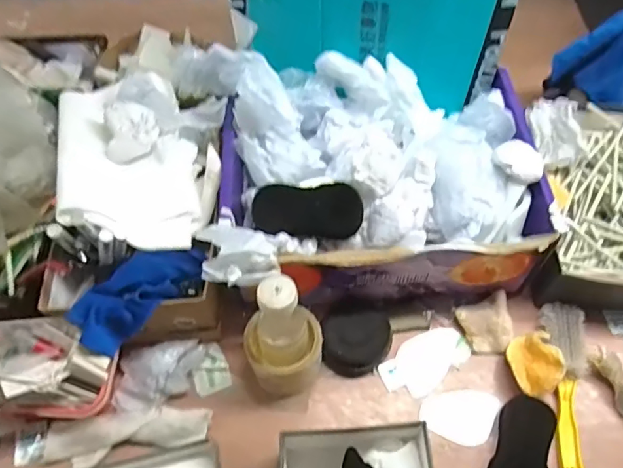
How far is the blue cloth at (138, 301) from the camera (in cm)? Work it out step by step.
Endpoints: (81, 344), (196, 249)
Actual size ≈ 17.4 cm
Apparent size = √((196 - 81)² + (344 - 249)²) = 149 px
Focal length ≈ 520 px
Distance from the camera = focal length · actual size / apparent size = 520 · 17.4 / 149 = 60.7 cm
